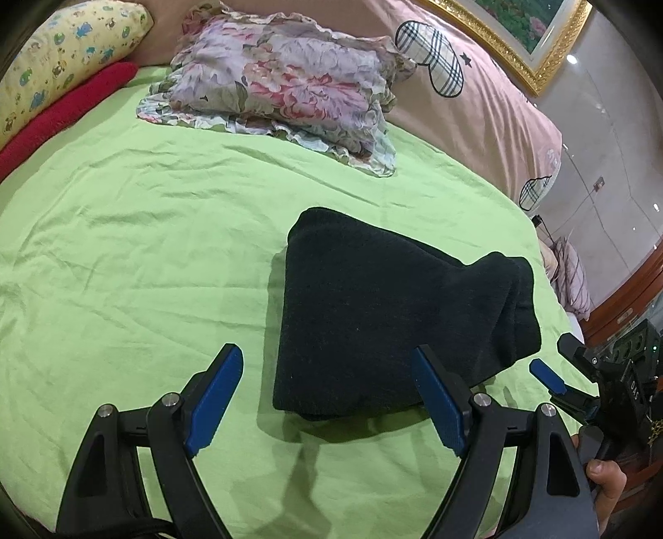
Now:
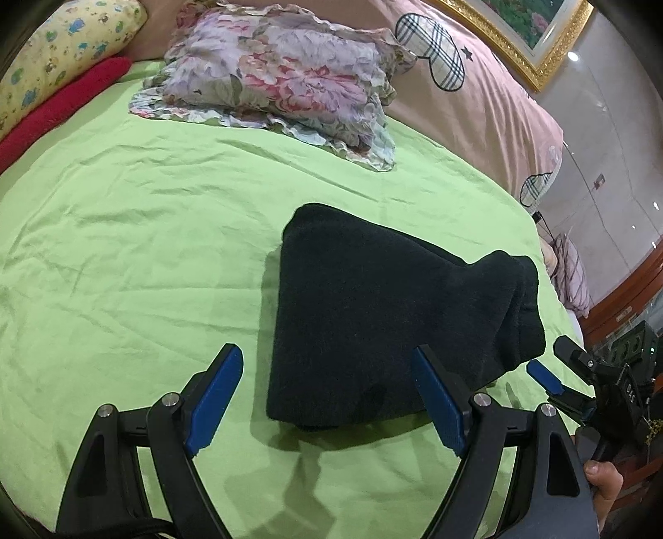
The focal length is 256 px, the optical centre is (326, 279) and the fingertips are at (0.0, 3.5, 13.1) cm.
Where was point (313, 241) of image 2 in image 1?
[316, 243]
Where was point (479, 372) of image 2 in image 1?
[474, 368]
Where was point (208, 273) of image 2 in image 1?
[216, 272]
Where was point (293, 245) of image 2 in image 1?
[298, 247]
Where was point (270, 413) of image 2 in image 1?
[277, 402]
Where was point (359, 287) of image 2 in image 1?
[360, 285]
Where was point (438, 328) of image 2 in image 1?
[437, 327]
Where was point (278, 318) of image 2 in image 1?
[283, 315]
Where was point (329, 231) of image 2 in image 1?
[331, 233]
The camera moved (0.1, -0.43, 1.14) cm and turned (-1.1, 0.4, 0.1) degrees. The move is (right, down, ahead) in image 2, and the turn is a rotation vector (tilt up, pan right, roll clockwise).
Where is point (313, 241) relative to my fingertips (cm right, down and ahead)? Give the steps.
In image 1: (316, 243)
Lens distortion: small
Corrected for the turn = (316, 243) rotated by (1.1, -0.4, -0.1) degrees = (314, 238)
Shift in y = 238 - 241 = -3 px, too small to triangulate
Estimated depth ≈ 18.1 cm
Right of the camera = (x - centre x) · depth / focal length = (313 - 326) · 18.1 / 256 = -0.9 cm
Down from the camera = (y - centre y) · depth / focal length = (241 - 279) · 18.1 / 256 = -2.7 cm
From the fingertips = (right, down, depth) - fingertips = (-0.9, -2.7, 18.1) - (0.0, 3.5, 13.1) = (-0.9, -6.2, 5.0) cm
Between the fingers? no
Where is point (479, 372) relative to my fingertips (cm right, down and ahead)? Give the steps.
In image 1: (474, 368)
Lens distortion: too large to triangulate
Estimated depth ≈ 15.9 cm
Right of the camera ≈ 11.6 cm
Down from the camera ≈ 7.1 cm
From the fingertips = (right, down, depth) - fingertips = (11.6, 7.1, 15.9) - (0.0, 3.5, 13.1) = (11.6, 3.6, 2.8) cm
Between the fingers? no
